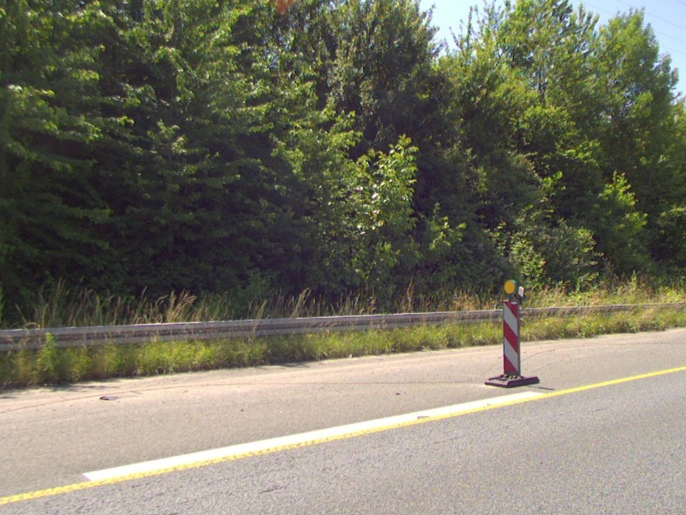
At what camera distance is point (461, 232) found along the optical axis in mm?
18286

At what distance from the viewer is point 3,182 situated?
13.2 m

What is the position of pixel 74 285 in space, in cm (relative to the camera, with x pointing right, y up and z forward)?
(-573, -59, 1430)

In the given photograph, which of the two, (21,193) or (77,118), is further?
(21,193)

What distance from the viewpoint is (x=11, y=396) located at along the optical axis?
8.74 m

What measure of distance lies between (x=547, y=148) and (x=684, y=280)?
26.6ft

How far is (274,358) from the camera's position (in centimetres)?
1225

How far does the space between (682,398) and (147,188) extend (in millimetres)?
11648

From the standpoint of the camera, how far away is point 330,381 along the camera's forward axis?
385 inches

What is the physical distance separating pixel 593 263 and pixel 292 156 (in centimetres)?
1633

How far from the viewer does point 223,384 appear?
9.70 meters

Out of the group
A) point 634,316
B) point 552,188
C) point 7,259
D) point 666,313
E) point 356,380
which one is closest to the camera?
point 356,380

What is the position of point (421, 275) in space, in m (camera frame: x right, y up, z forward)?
(2.18, -0.48, 18.43)

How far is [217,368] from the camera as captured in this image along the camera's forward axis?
11.3 meters

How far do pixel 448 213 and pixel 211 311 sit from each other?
10.8 meters

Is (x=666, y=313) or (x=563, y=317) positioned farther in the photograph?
(x=666, y=313)

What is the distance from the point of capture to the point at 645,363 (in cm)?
1160

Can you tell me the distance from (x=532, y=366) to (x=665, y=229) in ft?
75.2

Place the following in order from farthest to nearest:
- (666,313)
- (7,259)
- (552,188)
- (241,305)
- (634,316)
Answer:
(552,188)
(666,313)
(634,316)
(241,305)
(7,259)

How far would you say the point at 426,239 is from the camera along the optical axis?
2048 cm

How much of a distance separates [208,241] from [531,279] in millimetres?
9957

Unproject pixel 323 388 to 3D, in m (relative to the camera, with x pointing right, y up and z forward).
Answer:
(-0.27, -1.75, 9.21)

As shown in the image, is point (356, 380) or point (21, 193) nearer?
point (356, 380)
